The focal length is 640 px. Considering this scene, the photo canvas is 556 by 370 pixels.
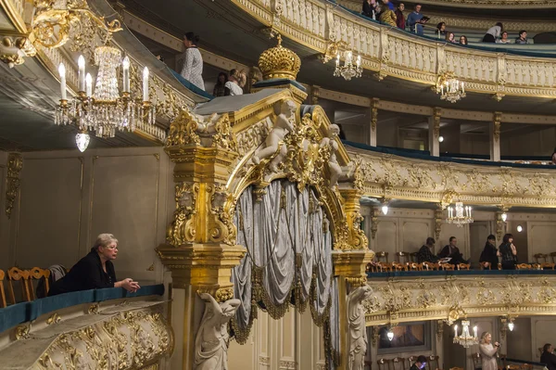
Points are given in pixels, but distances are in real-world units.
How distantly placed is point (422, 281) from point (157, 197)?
36.6 feet

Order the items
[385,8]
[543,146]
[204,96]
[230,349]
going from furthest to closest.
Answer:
[543,146] → [385,8] → [230,349] → [204,96]

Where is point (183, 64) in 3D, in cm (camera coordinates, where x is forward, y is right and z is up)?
(943, -140, 178)

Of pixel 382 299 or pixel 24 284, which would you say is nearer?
pixel 24 284

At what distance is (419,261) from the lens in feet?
60.0

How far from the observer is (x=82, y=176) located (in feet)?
26.2

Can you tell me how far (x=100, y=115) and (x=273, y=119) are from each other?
4022 millimetres

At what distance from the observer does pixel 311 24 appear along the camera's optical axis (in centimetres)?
1527

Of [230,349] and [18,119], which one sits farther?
[230,349]

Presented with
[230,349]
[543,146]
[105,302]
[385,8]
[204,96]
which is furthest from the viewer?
[543,146]

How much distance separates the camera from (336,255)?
11.1 meters

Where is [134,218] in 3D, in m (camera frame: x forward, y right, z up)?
(7.79, -1.75, -0.41)

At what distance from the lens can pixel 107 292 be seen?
6219 millimetres

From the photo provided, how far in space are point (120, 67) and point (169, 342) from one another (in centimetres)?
318

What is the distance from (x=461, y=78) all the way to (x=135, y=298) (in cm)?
1473

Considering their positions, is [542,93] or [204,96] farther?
[542,93]

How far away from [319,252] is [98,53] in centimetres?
581

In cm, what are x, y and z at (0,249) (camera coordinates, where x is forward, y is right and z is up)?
(808, -351, -82)

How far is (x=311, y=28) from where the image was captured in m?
15.2

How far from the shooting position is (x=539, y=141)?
74.7 feet

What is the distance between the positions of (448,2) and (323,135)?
15.4 meters

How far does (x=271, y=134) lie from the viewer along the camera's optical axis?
895 centimetres

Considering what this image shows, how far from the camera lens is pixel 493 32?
21719 mm
